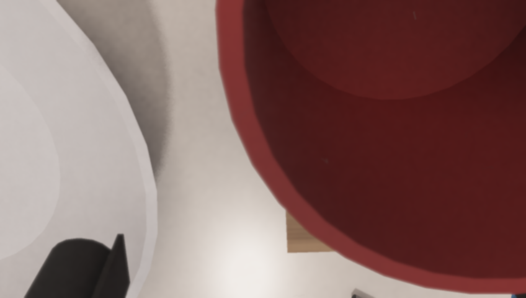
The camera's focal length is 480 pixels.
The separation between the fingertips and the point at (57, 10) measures 0.078 meters.
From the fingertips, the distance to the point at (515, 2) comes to 0.082 meters.
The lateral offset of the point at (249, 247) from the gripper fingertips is 0.016 meters to the left.
